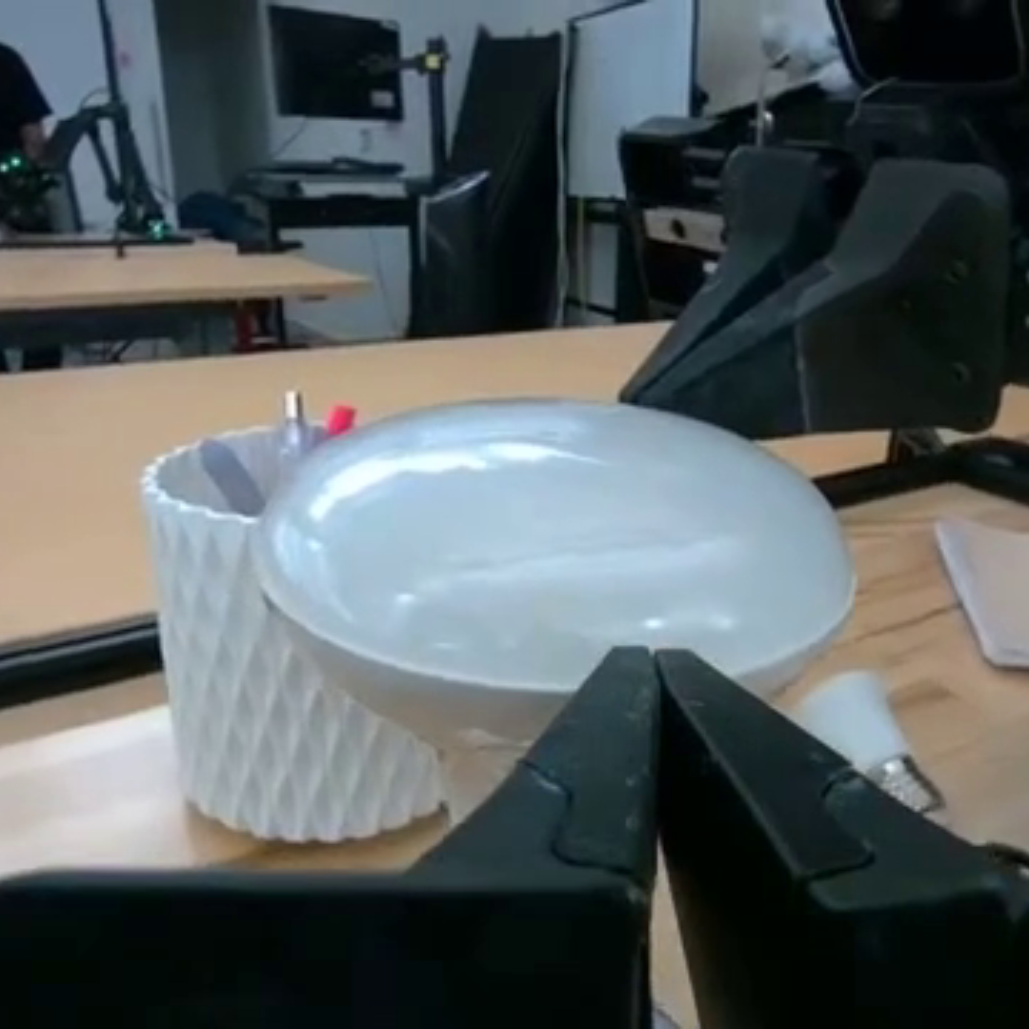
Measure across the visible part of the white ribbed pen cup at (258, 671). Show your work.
Actual size ≈ 14.3 cm
Edge pixels: (154, 460), (342, 839)
Size in pixels = √((342 − 154)² + (839 − 460)²) = 423 px
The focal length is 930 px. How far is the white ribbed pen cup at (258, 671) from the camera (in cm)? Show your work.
Distance from the camera = focal length × actual size ÷ size in pixels = 930 × 14.3 ÷ 423 = 31.4 cm
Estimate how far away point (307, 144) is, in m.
3.563
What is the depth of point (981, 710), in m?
0.410
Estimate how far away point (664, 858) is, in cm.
9.1
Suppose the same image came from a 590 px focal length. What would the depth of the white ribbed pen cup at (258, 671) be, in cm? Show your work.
Distance from the camera = focal length × actual size ÷ size in pixels = 590 × 14.3 ÷ 423 = 19.9 cm
